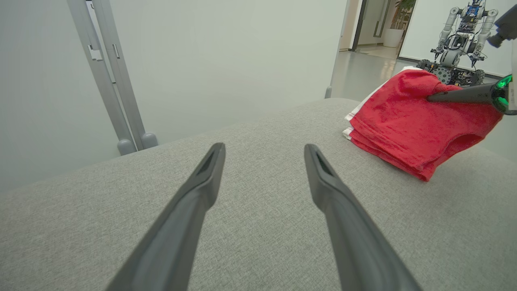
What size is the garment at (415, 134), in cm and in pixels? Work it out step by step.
Actual size ≈ 14.2 cm
Edge pixels: (398, 168), (442, 83)
Size in pixels = √((442 − 398)² + (168 − 83)²) = 96 px
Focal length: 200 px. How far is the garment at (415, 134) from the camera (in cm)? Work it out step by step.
Depth = focal length × actual size ÷ size in pixels = 200 × 14.2 ÷ 96 = 29.6 cm
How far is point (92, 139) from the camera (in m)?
0.550
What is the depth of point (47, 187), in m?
0.254
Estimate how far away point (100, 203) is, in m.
0.230
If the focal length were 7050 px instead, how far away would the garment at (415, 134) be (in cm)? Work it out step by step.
Depth = focal length × actual size ÷ size in pixels = 7050 × 14.2 ÷ 96 = 1042.8 cm
